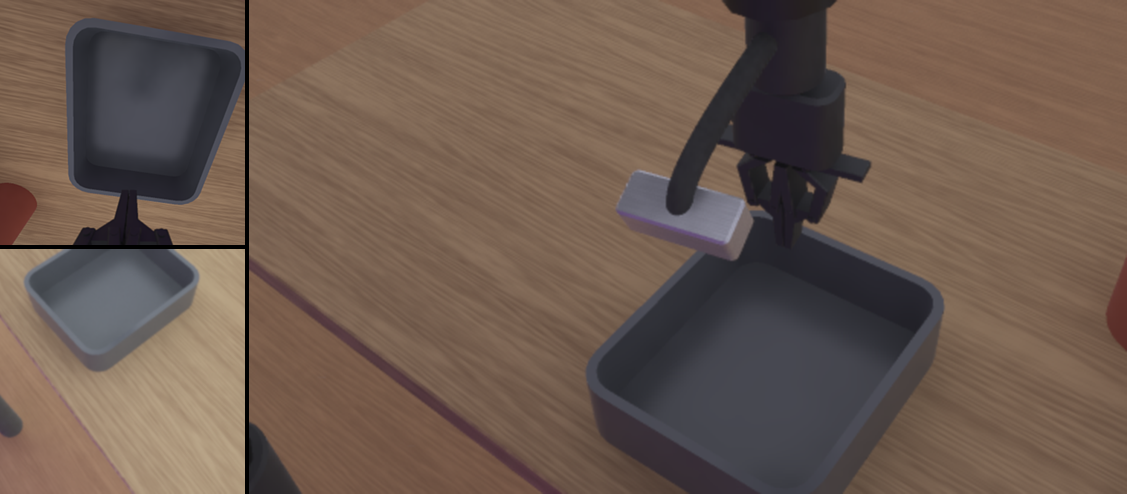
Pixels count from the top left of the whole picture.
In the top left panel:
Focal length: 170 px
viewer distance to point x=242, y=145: 26 centimetres
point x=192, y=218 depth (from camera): 34 centimetres
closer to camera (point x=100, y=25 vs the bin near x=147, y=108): point x=100, y=25
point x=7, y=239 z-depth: 29 centimetres
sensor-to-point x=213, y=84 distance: 23 centimetres
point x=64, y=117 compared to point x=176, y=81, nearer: point x=176, y=81
